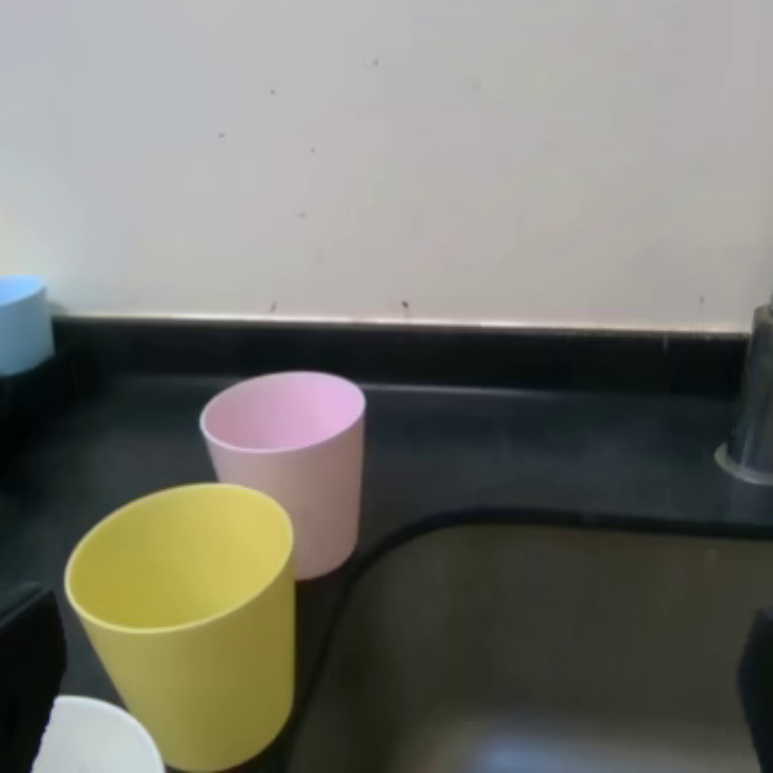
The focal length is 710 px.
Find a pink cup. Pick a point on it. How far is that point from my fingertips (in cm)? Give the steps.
Where the fingertips would meet: at (411, 642), depth: about 9.7 cm
Pink cup: at (288, 462), depth: about 29.9 cm
Forward = object depth - fingertip depth = 29.9 - 9.7 = 20.2 cm
Right of the fingertips: about -5.1 cm
Down from the fingertips: about -0.5 cm
Total distance = sqrt(forward^2 + right^2 + down^2) = sqrt(20.2^2 + (-5.1)^2 + (-0.5)^2) = 20.8 cm
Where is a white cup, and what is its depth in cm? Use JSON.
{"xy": [91, 737], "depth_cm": 18.1}
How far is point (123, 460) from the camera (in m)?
0.445
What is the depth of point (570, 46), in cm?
41.9
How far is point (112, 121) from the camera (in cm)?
47.8
